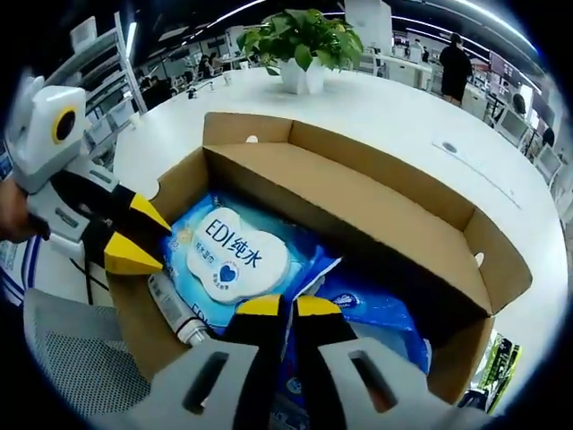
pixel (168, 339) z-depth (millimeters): 111
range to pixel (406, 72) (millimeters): 1782
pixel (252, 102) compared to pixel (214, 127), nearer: pixel (214, 127)
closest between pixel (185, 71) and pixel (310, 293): pixel (310, 293)
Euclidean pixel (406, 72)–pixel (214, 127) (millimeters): 3130
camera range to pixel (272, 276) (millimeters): 131
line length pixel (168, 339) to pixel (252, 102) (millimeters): 617
